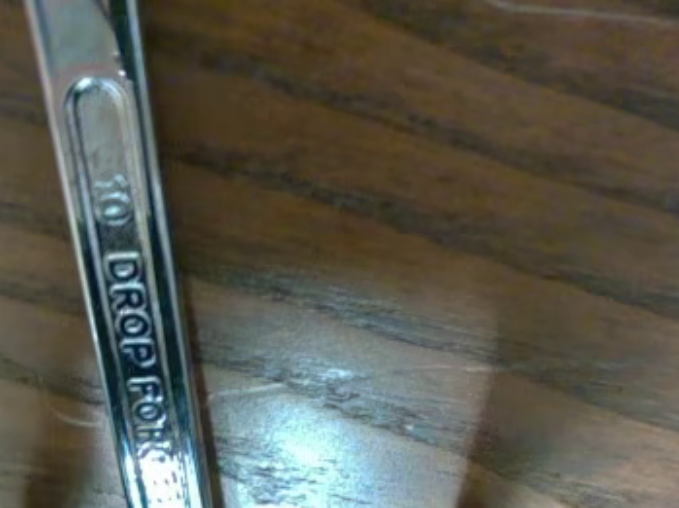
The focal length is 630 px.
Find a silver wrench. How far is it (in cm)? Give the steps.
Location: (121, 180)
Edges: (96, 340), (182, 323)
Apparent size = √((182 − 96)² + (340 − 323)²) = 88 px
Physical size ≈ 1.0 cm
Distance = focal length × physical size ÷ apparent size = 630 × 1.0 ÷ 88 = 7.2 cm
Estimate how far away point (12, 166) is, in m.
0.070
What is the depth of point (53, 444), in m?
0.089
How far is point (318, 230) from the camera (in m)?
0.073
